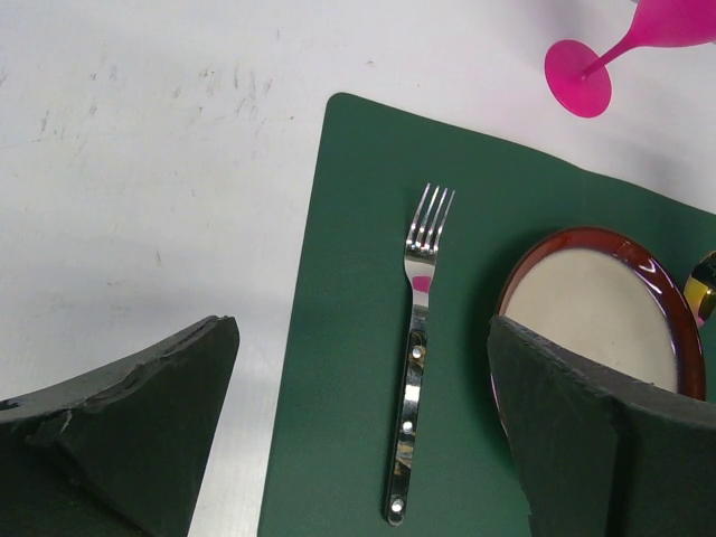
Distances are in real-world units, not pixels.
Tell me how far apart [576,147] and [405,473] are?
0.30m

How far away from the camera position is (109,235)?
0.793 ft

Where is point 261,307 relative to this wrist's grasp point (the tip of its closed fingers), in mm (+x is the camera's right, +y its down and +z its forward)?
(-58, 2, 113)

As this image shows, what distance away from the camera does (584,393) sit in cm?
8.4

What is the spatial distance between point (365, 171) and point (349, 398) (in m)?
0.15

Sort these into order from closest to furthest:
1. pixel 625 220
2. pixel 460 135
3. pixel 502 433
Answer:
pixel 502 433
pixel 460 135
pixel 625 220

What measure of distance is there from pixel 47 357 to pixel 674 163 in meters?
0.52

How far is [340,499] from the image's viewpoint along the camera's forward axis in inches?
10.11

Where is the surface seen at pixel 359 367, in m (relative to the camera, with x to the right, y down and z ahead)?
(0.001, 0.059, 0.275)

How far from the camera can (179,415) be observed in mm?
106

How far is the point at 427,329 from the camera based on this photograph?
0.29 meters

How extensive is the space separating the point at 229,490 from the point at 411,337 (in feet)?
0.45

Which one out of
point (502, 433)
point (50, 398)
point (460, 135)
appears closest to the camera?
point (50, 398)

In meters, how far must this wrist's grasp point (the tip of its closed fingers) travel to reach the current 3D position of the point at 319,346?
0.12

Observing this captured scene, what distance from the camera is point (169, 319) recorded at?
245mm

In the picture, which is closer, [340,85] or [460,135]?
[340,85]

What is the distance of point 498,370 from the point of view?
0.450 ft

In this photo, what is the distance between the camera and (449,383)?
11.50 inches

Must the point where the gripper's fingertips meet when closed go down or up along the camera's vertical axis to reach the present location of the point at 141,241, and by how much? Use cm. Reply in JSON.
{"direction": "up", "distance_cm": 3.6}

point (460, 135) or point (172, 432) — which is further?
point (460, 135)

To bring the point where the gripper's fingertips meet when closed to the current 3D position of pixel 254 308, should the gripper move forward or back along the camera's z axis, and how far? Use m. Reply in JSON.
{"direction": "forward", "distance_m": 0.111}

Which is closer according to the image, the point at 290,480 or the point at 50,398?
the point at 50,398

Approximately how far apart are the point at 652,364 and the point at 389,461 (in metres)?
0.23

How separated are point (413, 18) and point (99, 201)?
0.26 meters

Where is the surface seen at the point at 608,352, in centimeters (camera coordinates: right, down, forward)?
(19.0, 6.1, 33.1)

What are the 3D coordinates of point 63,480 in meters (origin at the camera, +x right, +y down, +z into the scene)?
(-0.045, 0.031, 0.066)

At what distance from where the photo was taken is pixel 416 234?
0.30 metres
